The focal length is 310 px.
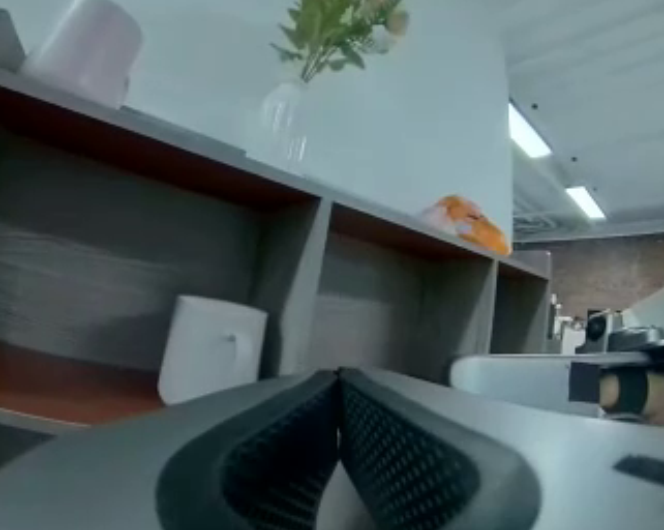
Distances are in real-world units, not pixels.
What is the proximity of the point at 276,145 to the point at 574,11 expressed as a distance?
7.603 ft

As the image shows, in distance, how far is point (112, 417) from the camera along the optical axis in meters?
0.204

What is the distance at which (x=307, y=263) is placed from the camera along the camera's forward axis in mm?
269

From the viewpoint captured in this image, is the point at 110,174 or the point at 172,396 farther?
the point at 110,174

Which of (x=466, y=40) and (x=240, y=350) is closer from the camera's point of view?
(x=240, y=350)

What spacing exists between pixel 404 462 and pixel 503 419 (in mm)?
29

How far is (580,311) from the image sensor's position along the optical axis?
4.749 m

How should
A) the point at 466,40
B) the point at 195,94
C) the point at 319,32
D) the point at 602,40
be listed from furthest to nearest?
the point at 602,40
the point at 466,40
the point at 195,94
the point at 319,32

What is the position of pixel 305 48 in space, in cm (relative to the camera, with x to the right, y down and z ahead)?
(-3.0, -22.6, 27.9)

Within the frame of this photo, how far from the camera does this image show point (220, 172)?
0.242 meters

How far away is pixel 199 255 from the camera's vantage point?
0.335 metres

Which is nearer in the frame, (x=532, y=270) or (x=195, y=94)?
(x=195, y=94)

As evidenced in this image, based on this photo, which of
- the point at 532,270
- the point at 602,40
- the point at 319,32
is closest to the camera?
the point at 319,32

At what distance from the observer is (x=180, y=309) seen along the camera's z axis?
9.46 inches

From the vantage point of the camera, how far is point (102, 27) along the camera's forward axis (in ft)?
0.547

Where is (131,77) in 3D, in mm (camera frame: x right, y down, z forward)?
(-231, -203, 278)

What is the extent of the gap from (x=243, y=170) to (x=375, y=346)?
35.1 centimetres

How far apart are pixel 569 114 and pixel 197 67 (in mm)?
3298

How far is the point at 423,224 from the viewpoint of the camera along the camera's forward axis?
0.344m

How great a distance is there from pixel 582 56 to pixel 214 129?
267.6 cm

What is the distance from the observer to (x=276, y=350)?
0.290m

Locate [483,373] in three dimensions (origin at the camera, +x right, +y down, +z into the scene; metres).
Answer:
(0.074, 0.056, 0.147)

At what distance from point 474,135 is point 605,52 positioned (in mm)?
2128
